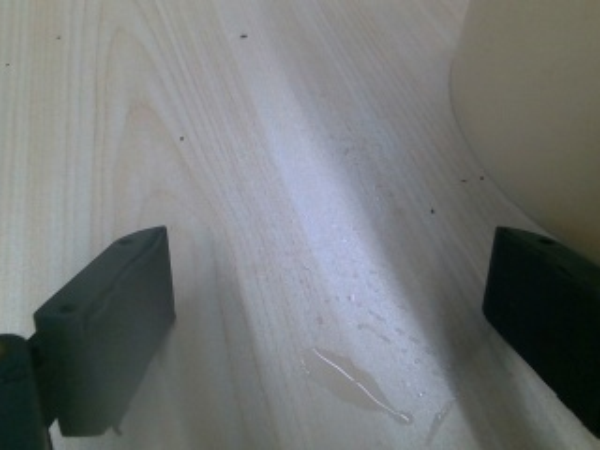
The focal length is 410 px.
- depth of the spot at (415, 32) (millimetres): 156
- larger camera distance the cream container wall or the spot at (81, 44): spot at (81, 44)
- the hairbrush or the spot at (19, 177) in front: No hairbrush in view.
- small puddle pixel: (355, 374)
